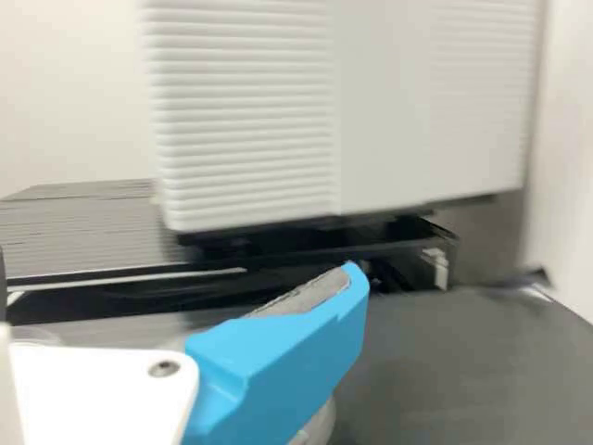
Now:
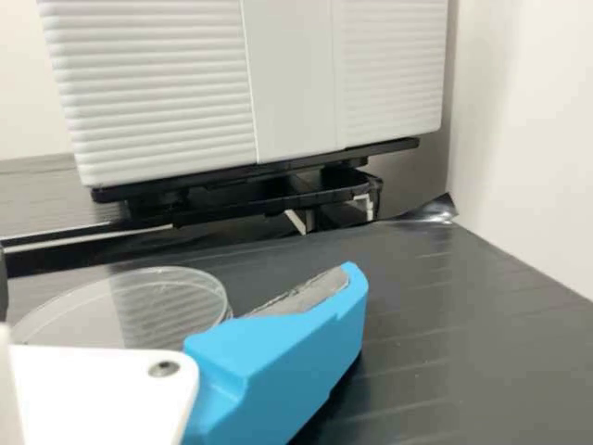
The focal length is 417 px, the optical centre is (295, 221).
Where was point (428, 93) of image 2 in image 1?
[512, 150]
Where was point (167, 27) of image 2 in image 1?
[263, 84]
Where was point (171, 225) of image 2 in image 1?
[242, 269]
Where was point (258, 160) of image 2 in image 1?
[339, 212]
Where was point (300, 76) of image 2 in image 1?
[385, 132]
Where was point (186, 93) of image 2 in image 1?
[275, 146]
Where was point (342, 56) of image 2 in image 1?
[428, 112]
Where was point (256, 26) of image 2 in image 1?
[347, 84]
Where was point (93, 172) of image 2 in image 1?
[181, 219]
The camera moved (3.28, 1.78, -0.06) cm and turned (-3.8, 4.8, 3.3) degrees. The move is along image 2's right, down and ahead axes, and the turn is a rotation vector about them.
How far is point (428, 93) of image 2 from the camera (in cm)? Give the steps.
Same point in image 1: (512, 150)
Lens distortion: small
Corrected for the turn = (512, 150) rotated by (3.8, -4.8, -3.3) degrees = (467, 113)
Parallax in x = 467 - 428 = 39 px
Pixels from centre = 467 - 295 = 172 px
Depth = (focal length * move right - pixels from centre * move ahead) / parallax = (417 * 3.28 - 172 * (-0.06)) / 39 = (1367.76 - (-10.32)) / 39 = 1378.08 / 39 = 35.3 cm
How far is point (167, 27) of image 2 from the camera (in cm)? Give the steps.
Same point in image 1: (263, 84)
Lens distortion: small
Corrected for the turn = (263, 84) rotated by (3.8, -4.8, -3.3) degrees = (217, 54)
Parallax in x = 217 - 167 = 50 px
Pixels from centre = 217 - 295 = -78 px
Depth = (focal length * move right - pixels from centre * move ahead) / parallax = (417 * 3.28 - (-78) * (-0.06)) / 50 = (1367.76 - 4.68) / 50 = 1363.08 / 50 = 27.3 cm
